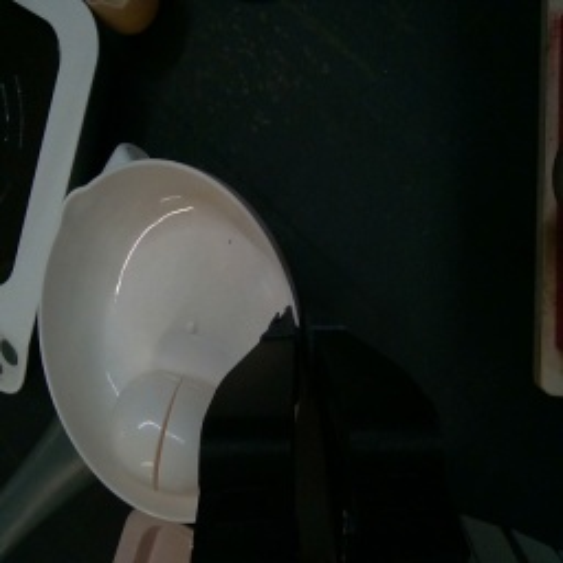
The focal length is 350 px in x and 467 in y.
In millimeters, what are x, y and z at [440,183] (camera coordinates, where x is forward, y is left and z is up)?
(159, -73, 33)

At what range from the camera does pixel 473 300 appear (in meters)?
0.158

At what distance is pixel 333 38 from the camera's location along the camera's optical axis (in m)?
0.165

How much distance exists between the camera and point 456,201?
0.518 feet

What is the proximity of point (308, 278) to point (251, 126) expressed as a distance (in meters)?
0.064

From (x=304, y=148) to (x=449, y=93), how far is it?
6.9 centimetres

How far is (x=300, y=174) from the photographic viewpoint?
170 millimetres

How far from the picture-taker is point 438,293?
161 millimetres

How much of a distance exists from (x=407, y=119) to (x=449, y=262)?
2.10 inches

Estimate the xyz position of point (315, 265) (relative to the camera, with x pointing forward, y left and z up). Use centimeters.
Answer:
(17.0, -1.6, 0.5)

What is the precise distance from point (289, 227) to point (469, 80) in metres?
0.096

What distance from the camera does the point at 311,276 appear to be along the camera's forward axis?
17.1 cm

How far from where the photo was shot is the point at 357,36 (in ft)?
0.533

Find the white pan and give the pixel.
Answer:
(144, 330)

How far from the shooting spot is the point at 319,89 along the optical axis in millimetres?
167
